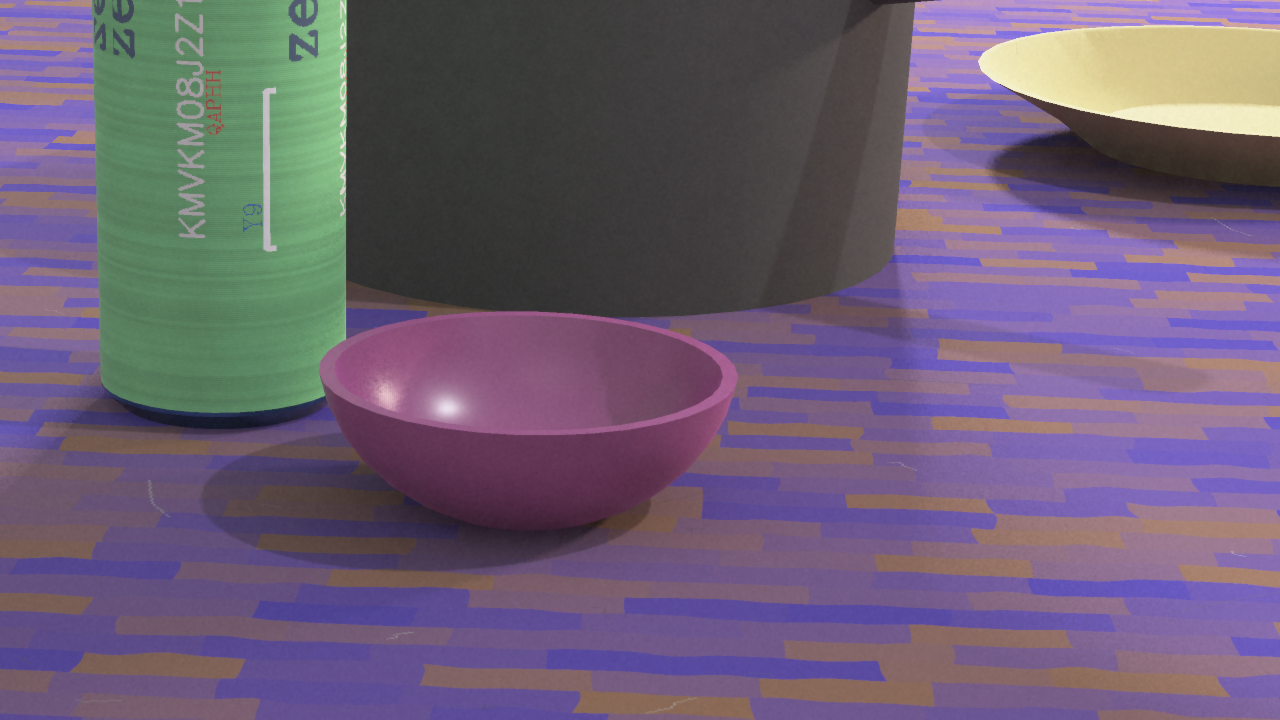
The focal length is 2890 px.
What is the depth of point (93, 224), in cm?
77.7
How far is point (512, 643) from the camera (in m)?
0.507
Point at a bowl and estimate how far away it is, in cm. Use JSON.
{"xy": [527, 393], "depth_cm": 60.5}
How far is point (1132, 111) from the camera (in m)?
0.944
